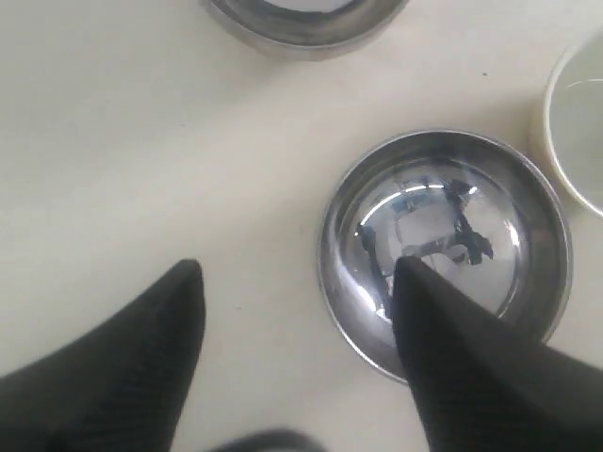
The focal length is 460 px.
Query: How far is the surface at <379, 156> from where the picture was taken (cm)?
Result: 23.9 centimeters
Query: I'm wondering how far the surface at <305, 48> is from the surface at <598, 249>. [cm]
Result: 24.3 centimeters
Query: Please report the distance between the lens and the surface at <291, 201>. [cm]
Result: 31.5 centimeters
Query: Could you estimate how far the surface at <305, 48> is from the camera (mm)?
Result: 251 millimeters
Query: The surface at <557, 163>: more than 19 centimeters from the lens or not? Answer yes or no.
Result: yes
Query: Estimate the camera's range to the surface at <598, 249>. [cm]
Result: 32.2 centimeters
